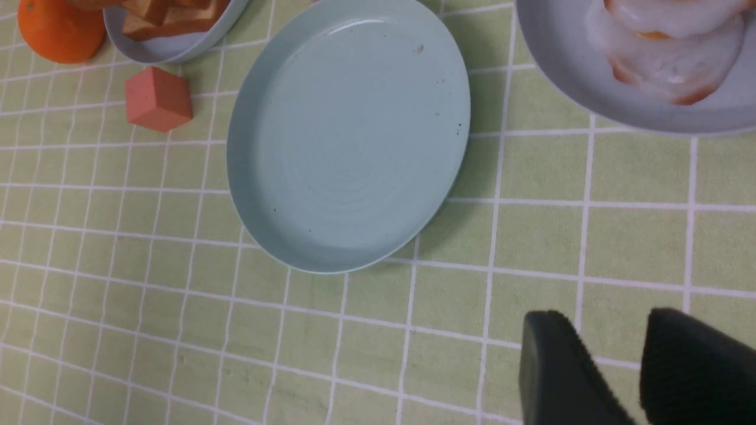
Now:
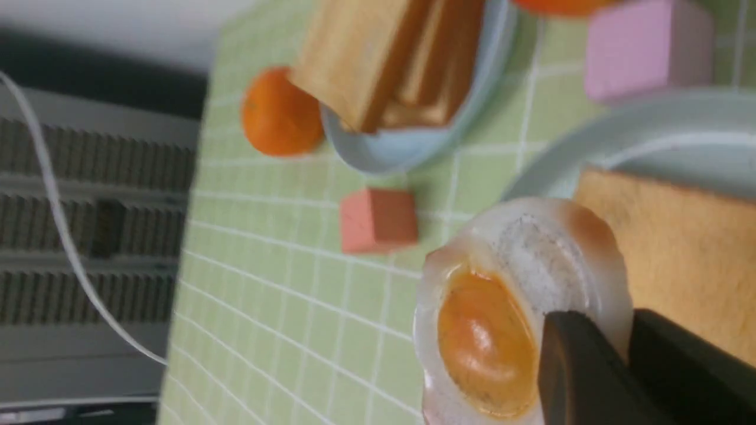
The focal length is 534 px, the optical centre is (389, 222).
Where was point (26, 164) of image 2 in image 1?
out of view
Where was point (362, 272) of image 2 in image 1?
[142, 150]
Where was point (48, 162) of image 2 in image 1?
out of view
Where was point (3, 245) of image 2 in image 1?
out of view
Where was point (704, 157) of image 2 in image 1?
[366, 33]
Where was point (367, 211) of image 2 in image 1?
[149, 87]
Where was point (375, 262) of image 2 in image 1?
[155, 140]
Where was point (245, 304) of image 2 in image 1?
[12, 213]
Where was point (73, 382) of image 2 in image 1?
out of view
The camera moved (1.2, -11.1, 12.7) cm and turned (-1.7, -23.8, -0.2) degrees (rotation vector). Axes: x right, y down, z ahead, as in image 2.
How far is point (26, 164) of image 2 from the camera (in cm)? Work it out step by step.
In image 1: out of view, so can't triangulate
Depth ~ 84.7 cm
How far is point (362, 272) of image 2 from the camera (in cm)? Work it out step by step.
In image 1: (142, 150)
Lens distortion: small
Corrected for the turn = (142, 150) rotated by (1.7, 23.8, 0.2) degrees = (379, 141)
Parallax in y = 141 - 272 = -131 px
Pixels from centre = 141 - 222 = -81 px
Depth = (focal length * move down - pixels from centre * move ahead) / parallax = (534 * (-11.1) - (-81) * 12.7) / (-131) = (-5927.4 - (-1028.7)) / (-131) = -4898.7 / (-131) = 37.4 cm
